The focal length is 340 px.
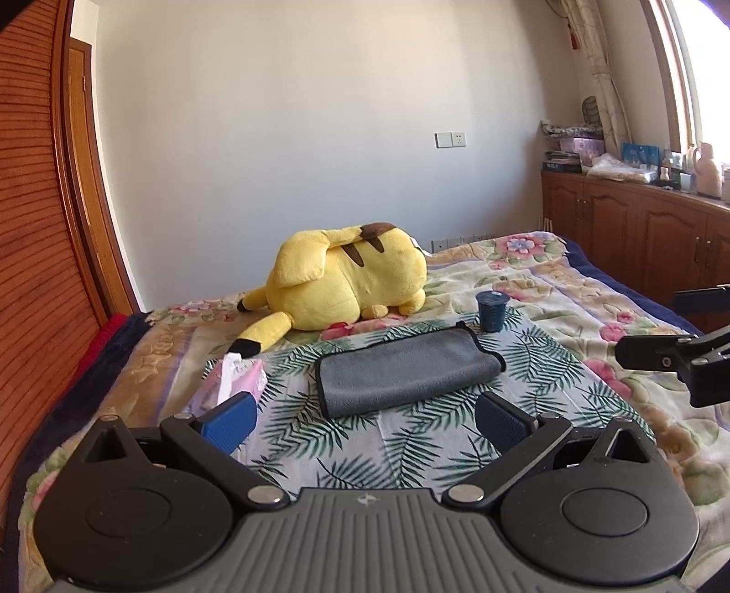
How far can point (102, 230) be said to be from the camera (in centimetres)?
136.4

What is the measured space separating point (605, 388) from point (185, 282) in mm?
1943

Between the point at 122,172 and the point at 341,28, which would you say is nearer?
the point at 341,28

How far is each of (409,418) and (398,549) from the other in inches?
17.16

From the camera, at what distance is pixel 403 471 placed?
38.0cm

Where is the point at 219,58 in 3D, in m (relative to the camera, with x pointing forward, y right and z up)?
(1.246, -0.767, 1.325)

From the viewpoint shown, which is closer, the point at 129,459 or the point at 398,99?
the point at 129,459

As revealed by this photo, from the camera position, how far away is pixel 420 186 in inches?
67.44

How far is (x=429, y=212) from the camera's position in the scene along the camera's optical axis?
1.780 meters

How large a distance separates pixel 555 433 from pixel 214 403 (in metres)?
0.452

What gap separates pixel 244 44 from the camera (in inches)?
48.61

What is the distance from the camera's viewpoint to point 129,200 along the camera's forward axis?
1466 mm

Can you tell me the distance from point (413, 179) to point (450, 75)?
2.160 ft

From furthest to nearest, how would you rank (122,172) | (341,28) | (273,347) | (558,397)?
(122,172) > (341,28) > (273,347) > (558,397)

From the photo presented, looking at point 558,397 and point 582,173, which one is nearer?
point 558,397

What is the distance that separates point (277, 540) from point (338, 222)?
1.775 m

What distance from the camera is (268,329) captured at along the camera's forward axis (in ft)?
2.322

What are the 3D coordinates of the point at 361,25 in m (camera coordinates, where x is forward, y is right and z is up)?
(1.282, -0.039, 1.510)

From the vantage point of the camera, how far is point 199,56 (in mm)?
1213

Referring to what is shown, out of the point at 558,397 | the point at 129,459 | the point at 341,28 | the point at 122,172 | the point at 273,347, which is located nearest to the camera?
the point at 129,459

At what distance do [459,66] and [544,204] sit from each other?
972 millimetres

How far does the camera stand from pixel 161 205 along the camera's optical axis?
1.527 metres

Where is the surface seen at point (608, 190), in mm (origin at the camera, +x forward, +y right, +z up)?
(1235, 1137, 595)
